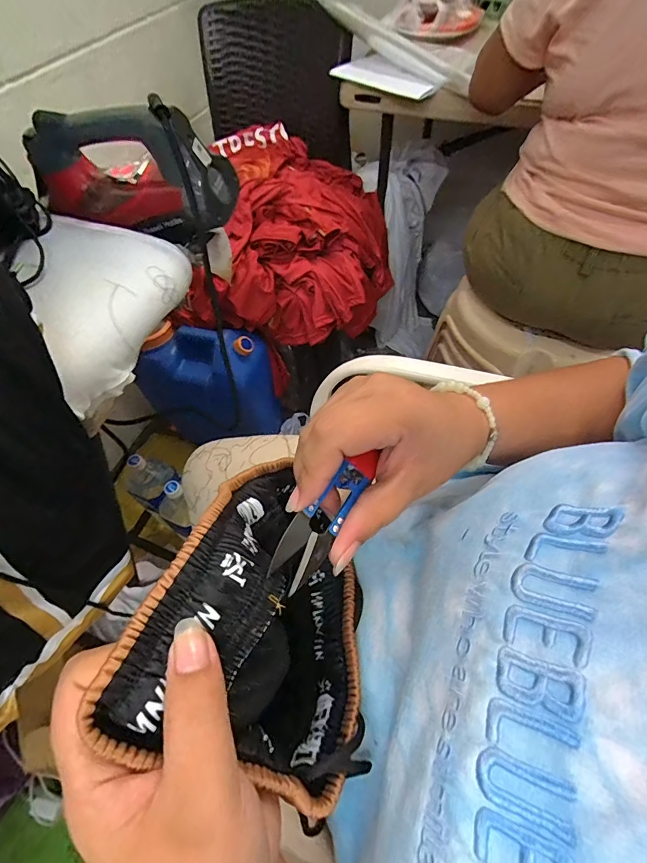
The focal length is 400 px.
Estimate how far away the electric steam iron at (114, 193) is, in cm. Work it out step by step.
Opposite edges: (22, 135), (239, 186)
Physical span across the view ≈ 28.0 cm
Apparent span = sqrt((239 - 22)^2 + (186 - 135)^2) = 223 px
Distance from the camera = focal length * physical span / apparent span = 400 * 28.0 / 223 = 50.2 cm
